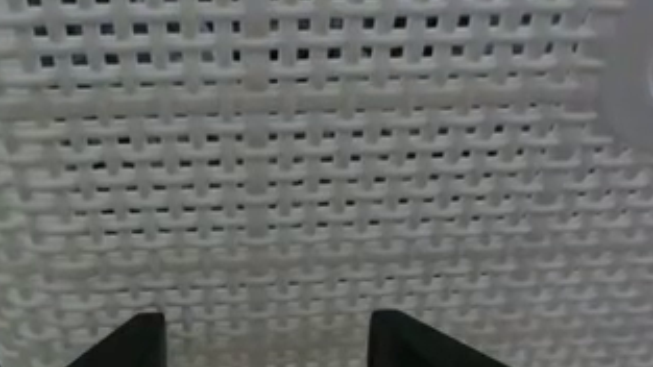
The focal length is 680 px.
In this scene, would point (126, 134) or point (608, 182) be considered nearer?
point (126, 134)

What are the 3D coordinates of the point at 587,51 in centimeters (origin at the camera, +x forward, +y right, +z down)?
(10.4, 3.6, -1.8)

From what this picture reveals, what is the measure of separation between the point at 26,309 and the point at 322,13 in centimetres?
7.0

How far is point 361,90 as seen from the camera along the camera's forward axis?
0.329ft

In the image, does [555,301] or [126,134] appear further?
[555,301]

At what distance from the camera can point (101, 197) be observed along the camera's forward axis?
0.10 metres

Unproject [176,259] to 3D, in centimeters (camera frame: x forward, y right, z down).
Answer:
(11.0, -2.5, 1.3)

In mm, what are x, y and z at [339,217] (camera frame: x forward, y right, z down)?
(112, 2, 6)

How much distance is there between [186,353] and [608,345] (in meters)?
0.08

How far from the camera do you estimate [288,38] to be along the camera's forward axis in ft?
0.31

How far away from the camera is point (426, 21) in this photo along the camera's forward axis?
0.10 meters

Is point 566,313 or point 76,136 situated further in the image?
point 566,313

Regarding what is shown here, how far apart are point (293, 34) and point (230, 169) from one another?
0.02 metres

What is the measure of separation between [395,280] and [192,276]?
3.5 centimetres

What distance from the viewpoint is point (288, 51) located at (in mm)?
95

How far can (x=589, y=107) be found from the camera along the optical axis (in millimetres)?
109

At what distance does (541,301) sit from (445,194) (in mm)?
33

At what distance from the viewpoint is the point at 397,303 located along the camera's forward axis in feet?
0.41

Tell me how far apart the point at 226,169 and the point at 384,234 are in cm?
3.0

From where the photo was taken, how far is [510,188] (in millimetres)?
115

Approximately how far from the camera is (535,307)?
0.431 feet
